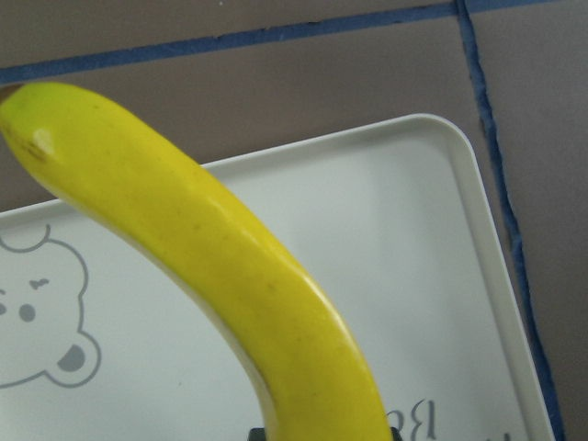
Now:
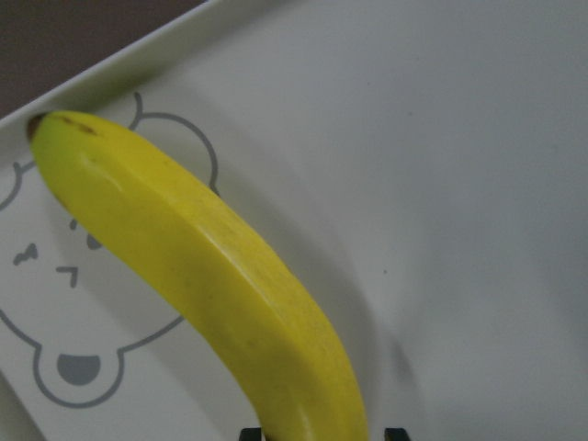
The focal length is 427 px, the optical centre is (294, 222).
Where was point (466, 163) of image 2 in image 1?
hidden
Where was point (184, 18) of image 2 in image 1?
hidden
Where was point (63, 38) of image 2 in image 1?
[14, 176]
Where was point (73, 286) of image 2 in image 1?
out of view
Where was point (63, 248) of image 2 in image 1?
out of view
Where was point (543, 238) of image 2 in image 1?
hidden
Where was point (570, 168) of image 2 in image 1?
hidden
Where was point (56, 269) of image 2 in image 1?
out of view
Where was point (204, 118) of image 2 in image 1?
[87, 253]
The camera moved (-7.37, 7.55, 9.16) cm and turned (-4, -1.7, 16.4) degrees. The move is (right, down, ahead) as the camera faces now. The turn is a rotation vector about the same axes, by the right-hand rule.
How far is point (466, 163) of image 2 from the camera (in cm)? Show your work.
In image 1: hidden, so can't triangulate
Estimated depth ≈ 18.0 cm
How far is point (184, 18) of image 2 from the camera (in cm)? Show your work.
In image 1: hidden, so can't triangulate
Estimated depth ≈ 16.3 cm
